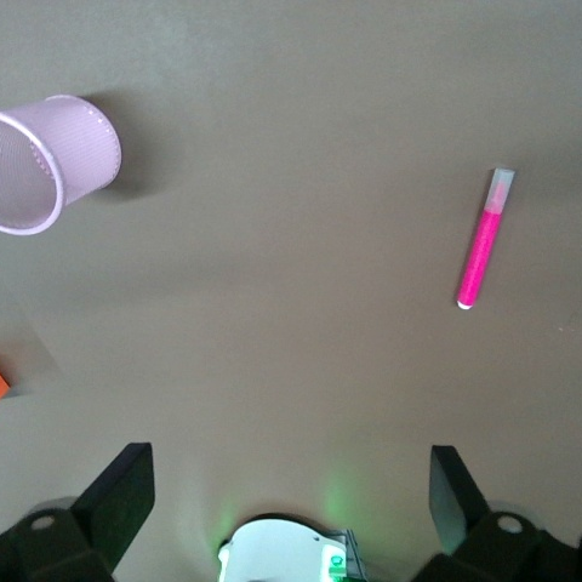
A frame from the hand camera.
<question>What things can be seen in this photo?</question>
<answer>A mesh cup, a marker, part of an orange object, black gripper fingers and a white device with a green light</answer>
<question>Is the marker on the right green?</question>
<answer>No, the marker on the right is bright pink.</answer>
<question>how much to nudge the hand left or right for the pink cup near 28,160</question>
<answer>Left by 24.4 centimetres</answer>
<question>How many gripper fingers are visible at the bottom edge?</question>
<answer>Two</answer>
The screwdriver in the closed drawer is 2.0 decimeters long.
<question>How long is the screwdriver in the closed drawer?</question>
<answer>The screwdriver in the closed drawer is 2.0 decimeters long.</answer>
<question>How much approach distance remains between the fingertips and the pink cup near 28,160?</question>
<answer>25.5 centimetres</answer>
